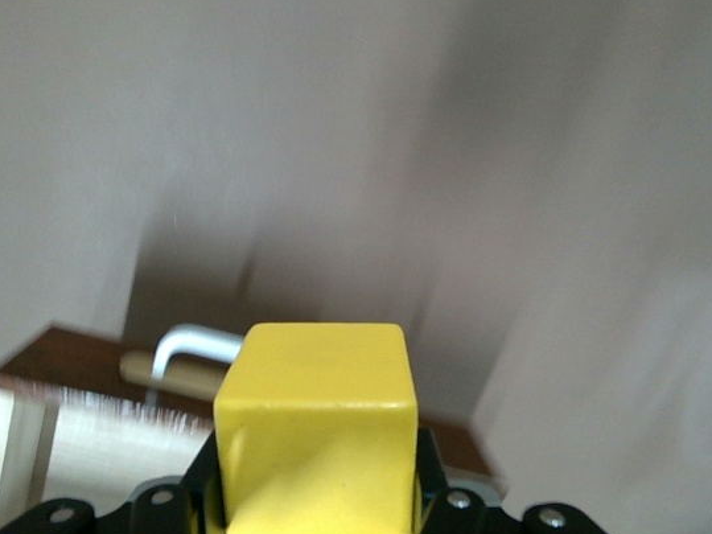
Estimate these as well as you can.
Between the block at pixel 317,436 and the handle at pixel 196,344, how far is it? Measure in cm. -> 20.4 cm
Between the spot at 423,204 and the spot at 700,134, how far is it? Measure in cm. -> 26.4 cm
Between the spot at 655,156 and the spot at 373,209, how far is it? Measure in cm. -> 26.6 cm
Between the spot at 579,337 and the spot at 126,378, how far is it? Measure in cm. -> 42.7 cm
At what distance from the camera does the spot at 579,337 appear? Measure in cm. -> 52.3 cm
So is the handle at pixel 196,344 further from the camera than 20 cm, would you say? -> yep
